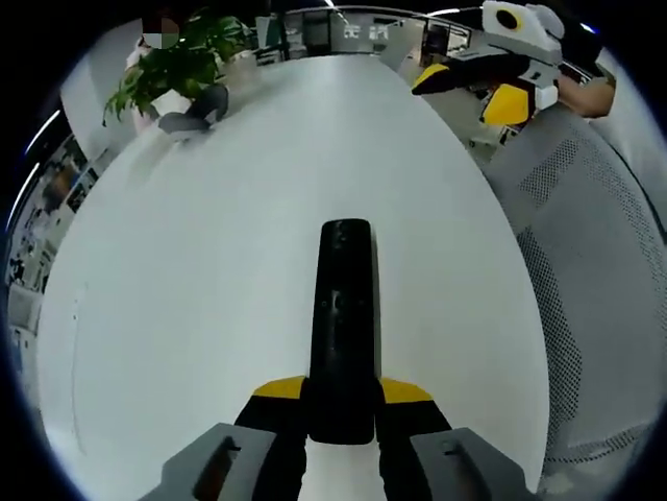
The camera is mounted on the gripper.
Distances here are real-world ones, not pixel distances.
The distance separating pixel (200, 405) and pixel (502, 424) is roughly 8.6 inches.
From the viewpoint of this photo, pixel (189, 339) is 5.2 inches away.
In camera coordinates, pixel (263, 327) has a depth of 5.5 inches.
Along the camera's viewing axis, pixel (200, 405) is 4.3 inches out.
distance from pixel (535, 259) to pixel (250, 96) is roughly 26.4 inches
